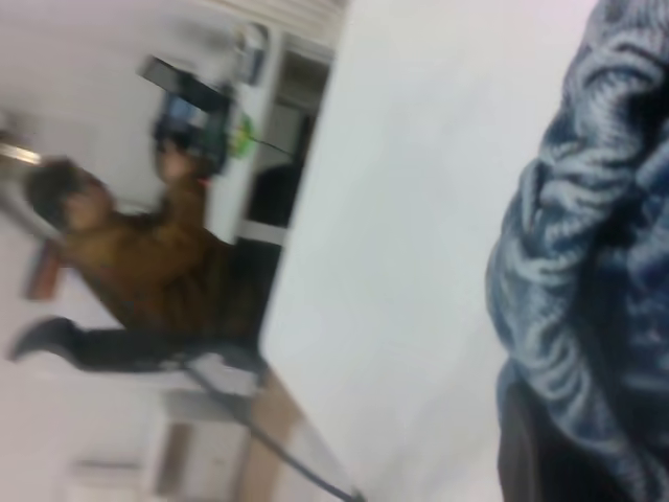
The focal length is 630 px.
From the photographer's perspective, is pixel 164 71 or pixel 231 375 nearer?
pixel 164 71

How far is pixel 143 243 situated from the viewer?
2017mm

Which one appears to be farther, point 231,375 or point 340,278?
point 231,375

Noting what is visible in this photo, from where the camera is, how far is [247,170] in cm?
169.1

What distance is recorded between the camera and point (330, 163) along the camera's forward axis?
788 millimetres

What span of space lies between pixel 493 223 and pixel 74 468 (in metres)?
3.56

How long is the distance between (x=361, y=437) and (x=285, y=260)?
13.52 inches

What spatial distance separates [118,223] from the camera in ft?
6.84

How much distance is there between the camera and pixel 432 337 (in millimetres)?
516

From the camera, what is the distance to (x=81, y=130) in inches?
124.33

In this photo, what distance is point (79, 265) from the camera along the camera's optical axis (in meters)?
2.07

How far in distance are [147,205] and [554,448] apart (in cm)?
344.5

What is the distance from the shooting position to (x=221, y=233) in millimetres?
1816

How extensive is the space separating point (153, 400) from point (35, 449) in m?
0.66

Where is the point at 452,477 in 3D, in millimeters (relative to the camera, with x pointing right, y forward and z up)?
(88, 458, -158)

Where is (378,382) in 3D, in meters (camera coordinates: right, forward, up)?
(0.045, 0.581, -0.115)

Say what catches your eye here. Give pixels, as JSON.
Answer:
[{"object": "ruffled waistband", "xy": [585, 241]}]

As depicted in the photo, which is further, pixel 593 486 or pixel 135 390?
pixel 135 390
